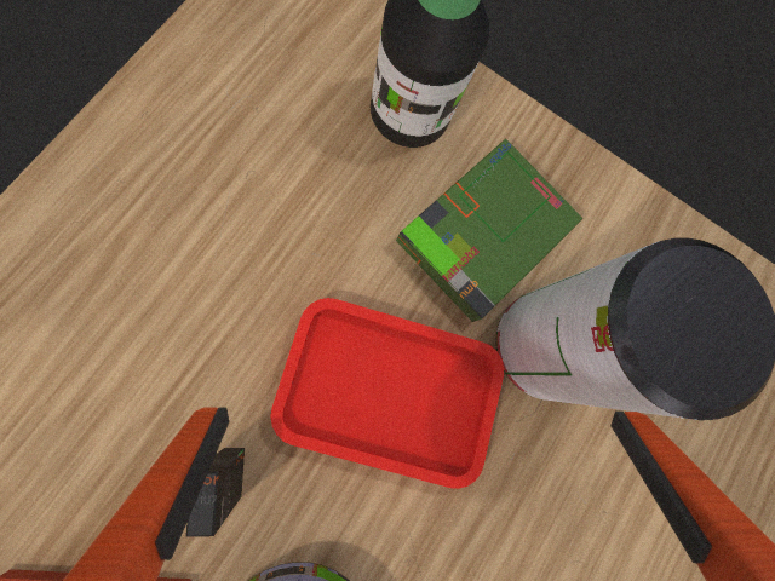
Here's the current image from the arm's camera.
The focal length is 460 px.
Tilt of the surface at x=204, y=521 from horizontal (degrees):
0 degrees
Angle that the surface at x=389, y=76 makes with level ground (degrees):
90 degrees
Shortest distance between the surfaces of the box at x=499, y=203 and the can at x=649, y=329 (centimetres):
0.8 cm
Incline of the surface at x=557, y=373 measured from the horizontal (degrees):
90 degrees
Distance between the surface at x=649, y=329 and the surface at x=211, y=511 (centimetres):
18.2 cm
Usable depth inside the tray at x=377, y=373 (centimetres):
0.9 cm
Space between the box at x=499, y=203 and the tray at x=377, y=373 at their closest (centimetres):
1.2 cm
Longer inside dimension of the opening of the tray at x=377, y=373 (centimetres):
10.6 cm
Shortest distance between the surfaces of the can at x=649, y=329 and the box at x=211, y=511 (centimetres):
15.1 cm
